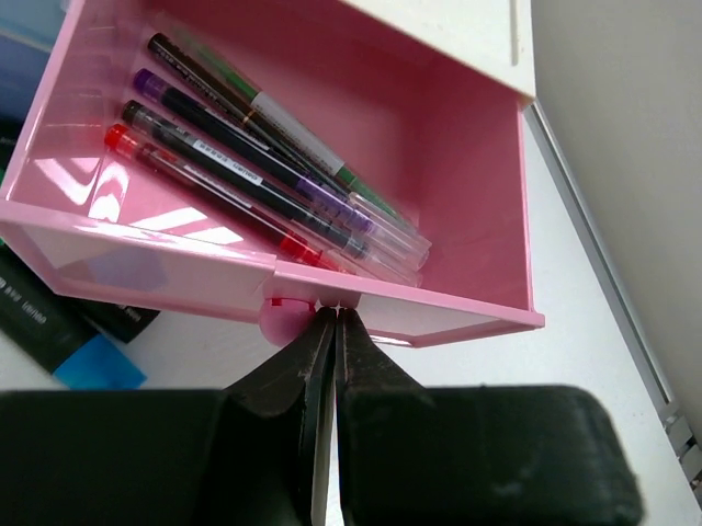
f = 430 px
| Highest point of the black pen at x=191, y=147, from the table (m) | 0.097 |
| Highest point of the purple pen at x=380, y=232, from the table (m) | 0.098 |
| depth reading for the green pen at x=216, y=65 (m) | 0.181 |
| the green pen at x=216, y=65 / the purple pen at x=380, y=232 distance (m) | 0.100 |
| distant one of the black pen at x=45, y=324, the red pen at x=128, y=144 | black pen |
